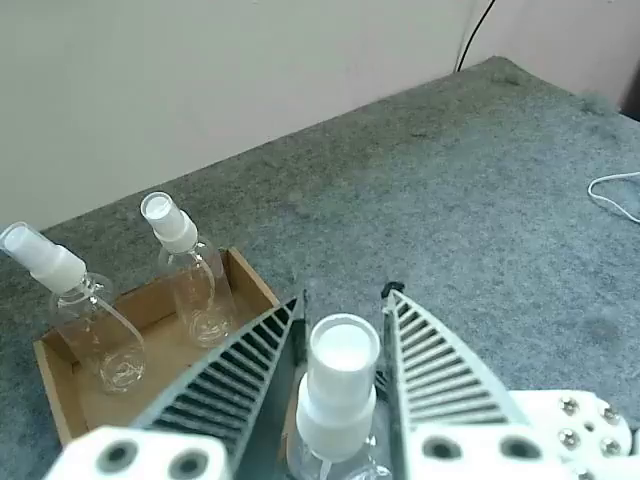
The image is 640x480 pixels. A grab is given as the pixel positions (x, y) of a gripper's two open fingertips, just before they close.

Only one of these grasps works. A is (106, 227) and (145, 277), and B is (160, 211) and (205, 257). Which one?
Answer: B

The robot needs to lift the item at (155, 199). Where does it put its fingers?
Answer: [[135, 249], [204, 217]]

